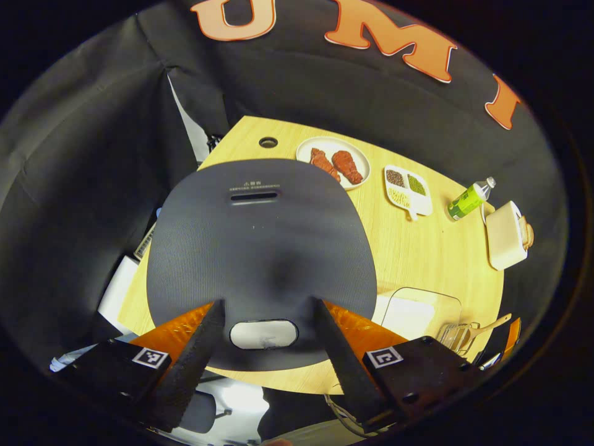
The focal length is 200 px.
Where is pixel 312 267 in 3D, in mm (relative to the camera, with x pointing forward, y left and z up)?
(186, -16, -49)

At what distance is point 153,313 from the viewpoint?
13.5cm

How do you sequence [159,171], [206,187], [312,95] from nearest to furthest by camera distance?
[206,187] < [312,95] < [159,171]

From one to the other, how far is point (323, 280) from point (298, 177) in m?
0.139

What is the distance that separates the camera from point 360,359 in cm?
7.1

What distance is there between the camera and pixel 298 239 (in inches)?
7.80

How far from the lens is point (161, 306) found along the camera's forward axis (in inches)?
5.54

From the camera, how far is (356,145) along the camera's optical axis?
60.5cm

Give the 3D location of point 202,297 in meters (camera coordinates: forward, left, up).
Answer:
(0.156, 0.086, -0.079)

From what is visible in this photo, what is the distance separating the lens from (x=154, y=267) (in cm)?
15.9

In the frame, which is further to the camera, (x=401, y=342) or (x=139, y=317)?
(x=139, y=317)

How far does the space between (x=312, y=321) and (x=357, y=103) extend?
2.164ft

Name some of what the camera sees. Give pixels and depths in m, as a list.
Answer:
- rice cooker (259, 248): 0.188 m

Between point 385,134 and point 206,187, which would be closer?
point 206,187

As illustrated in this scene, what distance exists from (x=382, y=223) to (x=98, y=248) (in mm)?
1024

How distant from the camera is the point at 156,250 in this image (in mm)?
168

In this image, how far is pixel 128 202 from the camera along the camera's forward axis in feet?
2.172

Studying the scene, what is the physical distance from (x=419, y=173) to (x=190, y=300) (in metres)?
0.732
